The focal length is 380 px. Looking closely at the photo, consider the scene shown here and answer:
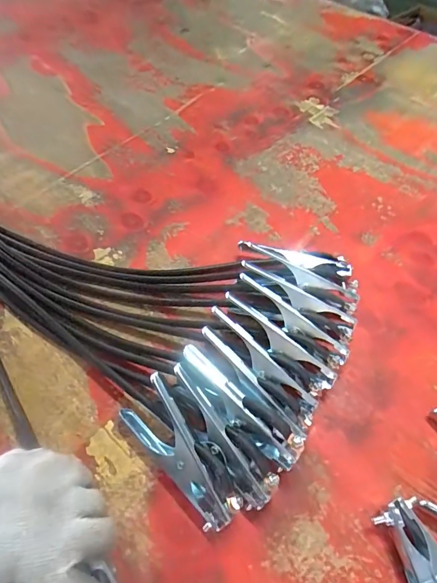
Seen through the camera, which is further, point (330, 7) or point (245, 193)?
point (330, 7)

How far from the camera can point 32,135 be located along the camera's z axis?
26.33 inches

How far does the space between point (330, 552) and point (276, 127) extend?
1.987 ft

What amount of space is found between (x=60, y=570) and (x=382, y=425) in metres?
0.299

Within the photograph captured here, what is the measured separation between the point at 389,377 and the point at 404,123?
476 millimetres

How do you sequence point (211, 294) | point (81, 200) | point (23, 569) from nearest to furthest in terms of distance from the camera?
point (23, 569) < point (211, 294) < point (81, 200)

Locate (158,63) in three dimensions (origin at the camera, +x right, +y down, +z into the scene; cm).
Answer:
(-11.8, -45.0, 75.6)

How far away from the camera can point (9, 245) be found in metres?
0.490

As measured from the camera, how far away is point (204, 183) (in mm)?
571

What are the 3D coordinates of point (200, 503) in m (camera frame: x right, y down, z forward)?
(-0.016, 0.186, 0.334)

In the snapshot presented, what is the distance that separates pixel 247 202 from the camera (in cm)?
55.3

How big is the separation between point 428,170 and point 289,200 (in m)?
0.223

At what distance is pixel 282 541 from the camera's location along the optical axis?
12.64 inches

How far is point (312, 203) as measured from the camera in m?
0.556

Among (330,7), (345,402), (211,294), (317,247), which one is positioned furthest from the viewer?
(330,7)

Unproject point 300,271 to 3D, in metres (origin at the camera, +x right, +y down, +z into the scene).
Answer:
(0.094, -0.023, 0.443)

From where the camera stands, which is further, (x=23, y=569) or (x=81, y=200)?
(x=81, y=200)

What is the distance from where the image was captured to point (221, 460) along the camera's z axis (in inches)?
12.89

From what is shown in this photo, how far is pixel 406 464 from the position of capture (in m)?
0.357

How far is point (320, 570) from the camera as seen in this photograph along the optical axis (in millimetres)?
309

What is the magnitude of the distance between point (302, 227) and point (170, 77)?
17.61 inches

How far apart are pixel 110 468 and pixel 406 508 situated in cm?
26.0
